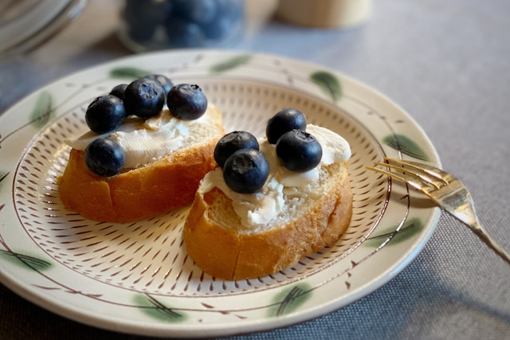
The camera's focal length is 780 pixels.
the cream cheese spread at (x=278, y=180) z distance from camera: 28.8 cm.
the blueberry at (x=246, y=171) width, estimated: 1.7 cm.
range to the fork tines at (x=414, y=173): 30.6 cm.
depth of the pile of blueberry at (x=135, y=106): 31.1 cm.
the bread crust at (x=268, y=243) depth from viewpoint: 28.1 cm.
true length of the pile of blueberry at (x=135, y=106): 5.2 cm.
